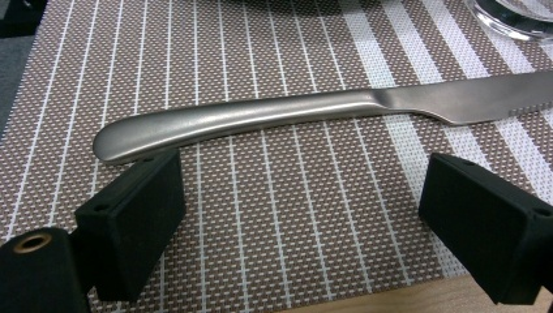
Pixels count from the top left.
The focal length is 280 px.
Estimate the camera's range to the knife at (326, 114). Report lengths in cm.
11.4 cm
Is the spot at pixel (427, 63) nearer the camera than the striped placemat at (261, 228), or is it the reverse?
The striped placemat at (261, 228)
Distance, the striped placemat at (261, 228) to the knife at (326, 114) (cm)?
5.2 cm
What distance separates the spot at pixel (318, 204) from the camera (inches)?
4.0 in
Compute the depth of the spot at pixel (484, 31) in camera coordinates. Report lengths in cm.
14.2 cm
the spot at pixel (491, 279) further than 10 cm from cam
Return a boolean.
False
